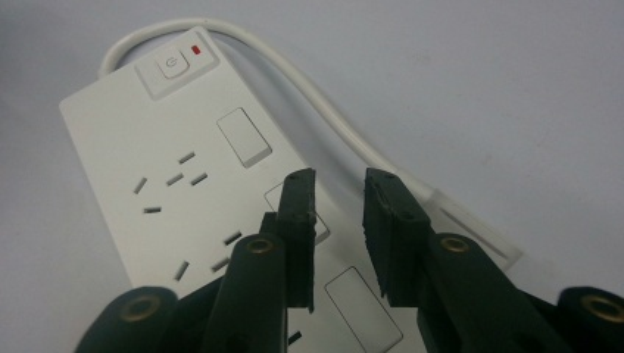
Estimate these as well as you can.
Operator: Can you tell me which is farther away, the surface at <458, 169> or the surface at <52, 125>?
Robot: The surface at <52, 125>
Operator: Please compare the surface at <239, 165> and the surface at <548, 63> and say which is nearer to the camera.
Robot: The surface at <239, 165>
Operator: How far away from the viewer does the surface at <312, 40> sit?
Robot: 7.6 in
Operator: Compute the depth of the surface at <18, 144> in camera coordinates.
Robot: 7.3 in
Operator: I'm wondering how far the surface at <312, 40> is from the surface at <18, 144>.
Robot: 7.2 in
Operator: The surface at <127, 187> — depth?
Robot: 5.6 in
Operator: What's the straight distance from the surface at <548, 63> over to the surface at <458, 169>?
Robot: 3.3 in
